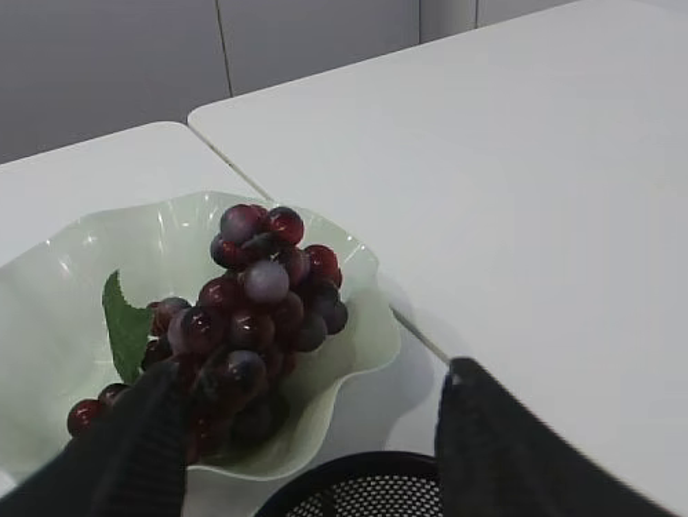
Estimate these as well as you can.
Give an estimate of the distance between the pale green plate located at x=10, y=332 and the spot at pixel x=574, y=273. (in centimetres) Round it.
Estimated: 33 cm.
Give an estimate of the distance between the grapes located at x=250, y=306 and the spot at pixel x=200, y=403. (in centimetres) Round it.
Estimated: 4 cm.
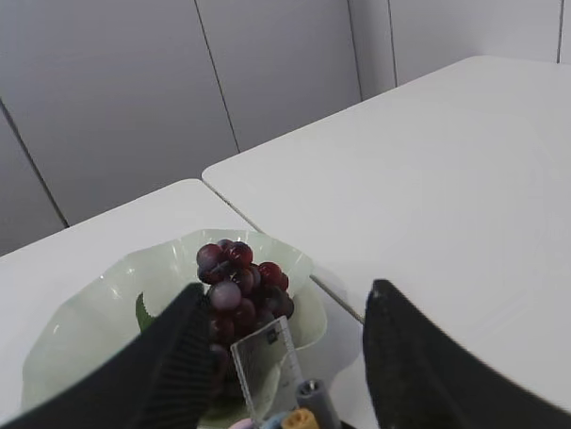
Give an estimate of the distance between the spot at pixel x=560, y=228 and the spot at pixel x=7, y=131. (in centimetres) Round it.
Estimated: 94 cm.
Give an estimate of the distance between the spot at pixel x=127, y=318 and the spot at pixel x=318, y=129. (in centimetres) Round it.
Estimated: 47 cm.
